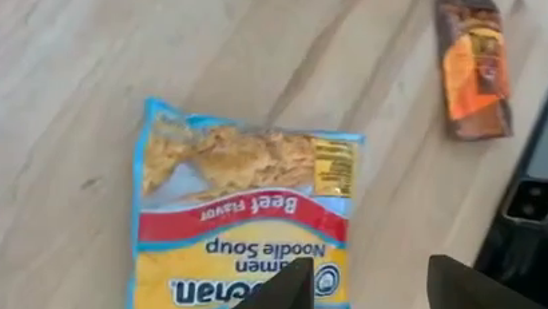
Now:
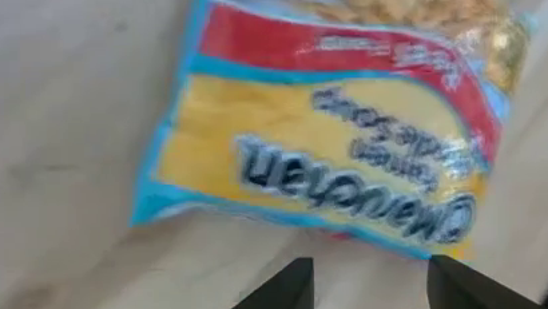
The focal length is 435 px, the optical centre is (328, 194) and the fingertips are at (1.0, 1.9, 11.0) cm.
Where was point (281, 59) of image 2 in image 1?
[182, 232]
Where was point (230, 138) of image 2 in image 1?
[166, 282]
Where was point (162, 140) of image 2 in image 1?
[132, 291]
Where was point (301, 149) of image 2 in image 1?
[206, 276]
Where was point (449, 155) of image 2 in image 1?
[306, 247]
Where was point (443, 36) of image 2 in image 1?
[276, 186]
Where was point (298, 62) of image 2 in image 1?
[192, 230]
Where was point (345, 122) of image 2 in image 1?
[229, 254]
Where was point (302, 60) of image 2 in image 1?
[194, 229]
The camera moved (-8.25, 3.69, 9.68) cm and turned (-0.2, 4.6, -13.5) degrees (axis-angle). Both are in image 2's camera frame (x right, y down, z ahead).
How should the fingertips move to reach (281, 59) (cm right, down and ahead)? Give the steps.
In image 1: (182, 232)
Lens distortion: small
Without the rotation = (182, 232) rotated by (0.2, -4.6, 13.5) degrees = (137, 191)
Shift in x = 137 - 281 = -144 px
Pixels from centre = 137 - 328 = -191 px
Depth = (focal length × move right - pixels from centre × move ahead) / shift = (435 × (-8.25) - (-191) × 9.68) / (-144) = (-3588.75 - (-1848.88)) / (-144) = -1739.87 / (-144) = 12.1 cm
Right of the camera = (x - centre x) × depth / focal length = (281 - 328) × 12.1 / 435 = -1.3 cm
Down from the camera = (y - centre y) × depth / focal length = (59 - 194) × 12.1 / 435 = -3.8 cm
Offset = (right, down, depth) - fingertips = (-1.3, -3.8, 12.1) - (1.0, 1.9, 11.0) = (-2.3, -5.7, 1.1) cm
Is that point where the fingertips would close? no
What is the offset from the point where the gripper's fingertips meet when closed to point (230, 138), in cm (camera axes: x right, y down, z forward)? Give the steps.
In image 1: (166, 282)
Lens distortion: small
Without the rotation = (166, 282) rotated by (0.2, -4.6, 13.5) degrees = (109, 238)
Shift in x = 109 - 230 = -121 px
Pixels from centre = 109 - 328 = -219 px
Depth = (focal length × move right - pixels from centre × move ahead) / shift = (435 × (-8.25) - (-219) × 9.68) / (-121) = (-3588.75 - (-2119.92)) / (-121) = -1468.83 / (-121) = 12.1 cm
Right of the camera = (x - centre x) × depth / focal length = (230 - 328) × 12.1 / 435 = -2.7 cm
Down from the camera = (y - centre y) × depth / focal length = (138 - 194) × 12.1 / 435 = -1.6 cm
Offset = (right, down, depth) - fingertips = (-2.7, -1.6, 12.1) - (1.0, 1.9, 11.0) = (-3.7, -3.5, 1.1) cm
Is that point where the fingertips would close? no
